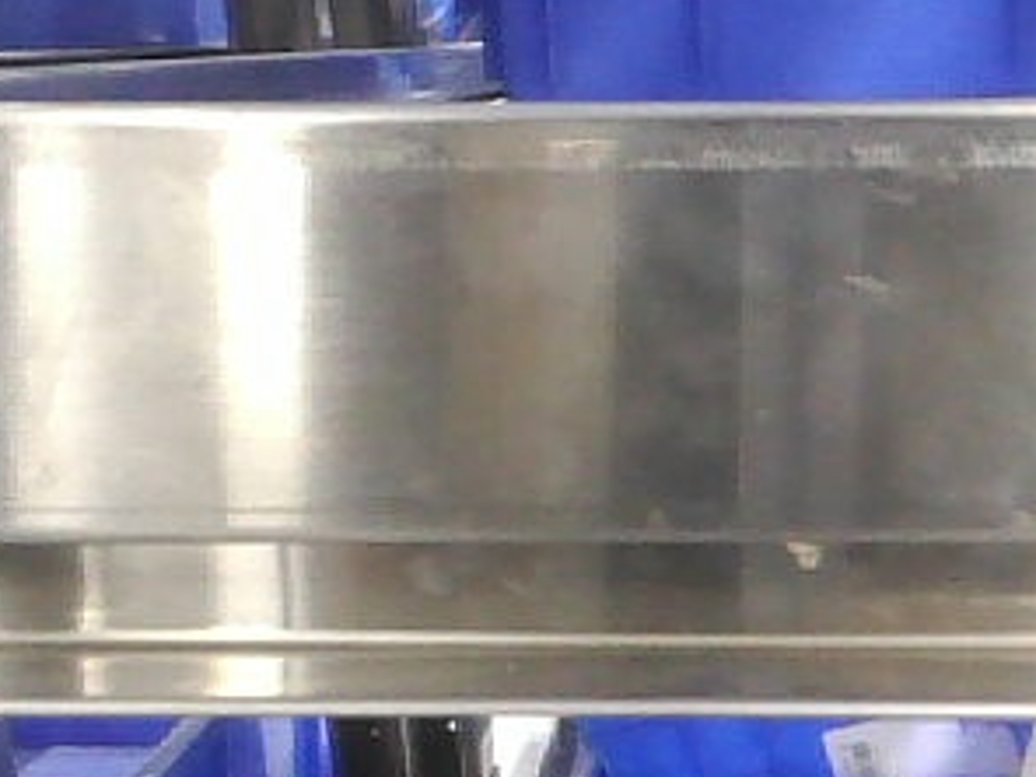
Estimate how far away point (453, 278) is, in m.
0.272
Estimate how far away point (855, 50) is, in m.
0.751
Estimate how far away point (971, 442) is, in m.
0.274
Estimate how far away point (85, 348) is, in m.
0.276
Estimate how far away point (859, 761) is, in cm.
93.5
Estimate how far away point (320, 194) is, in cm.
26.9
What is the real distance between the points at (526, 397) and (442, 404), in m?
0.014
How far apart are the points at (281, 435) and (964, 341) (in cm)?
11.0
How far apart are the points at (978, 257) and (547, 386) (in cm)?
7.1
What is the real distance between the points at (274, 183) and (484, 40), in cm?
53.0
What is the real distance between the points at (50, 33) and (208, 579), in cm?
66.9
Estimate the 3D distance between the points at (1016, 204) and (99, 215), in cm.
14.3
